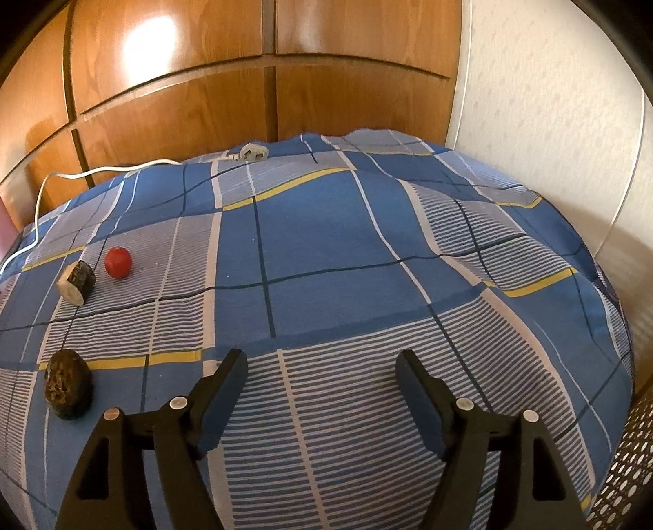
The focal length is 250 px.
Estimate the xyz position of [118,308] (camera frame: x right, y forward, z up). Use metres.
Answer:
(-0.144, 0.136, -0.017)

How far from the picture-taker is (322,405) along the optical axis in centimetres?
10.3

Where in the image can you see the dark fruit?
(67, 383)

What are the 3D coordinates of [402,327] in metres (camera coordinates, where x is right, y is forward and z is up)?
(0.045, 0.133, -0.024)

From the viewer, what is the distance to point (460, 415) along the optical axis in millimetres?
62

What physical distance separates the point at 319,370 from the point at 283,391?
2.0cm

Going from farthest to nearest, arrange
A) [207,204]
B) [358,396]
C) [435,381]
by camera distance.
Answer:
[207,204] > [358,396] > [435,381]

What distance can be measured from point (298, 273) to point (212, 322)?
0.203 feet

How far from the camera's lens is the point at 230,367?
0.091 meters

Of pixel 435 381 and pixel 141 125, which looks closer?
pixel 435 381

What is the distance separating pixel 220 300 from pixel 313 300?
0.056 m

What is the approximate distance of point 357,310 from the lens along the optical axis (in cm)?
14.1

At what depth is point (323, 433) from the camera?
0.306ft

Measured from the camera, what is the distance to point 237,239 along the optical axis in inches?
7.28

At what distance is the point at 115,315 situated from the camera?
13.1cm

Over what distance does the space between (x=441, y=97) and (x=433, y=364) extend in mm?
545

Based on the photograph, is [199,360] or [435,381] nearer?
[435,381]

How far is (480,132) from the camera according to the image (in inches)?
14.03
